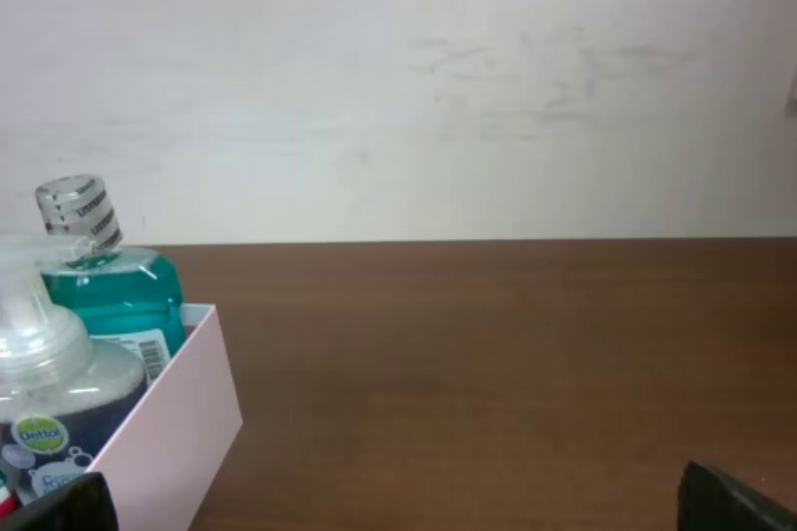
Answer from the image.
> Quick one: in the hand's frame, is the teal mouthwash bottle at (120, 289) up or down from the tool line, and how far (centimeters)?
Move the gripper 3.8 cm down.
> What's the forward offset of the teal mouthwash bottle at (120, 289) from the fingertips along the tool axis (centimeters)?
Estimated 18.2 cm.
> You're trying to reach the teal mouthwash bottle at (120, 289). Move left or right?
Left, I think.
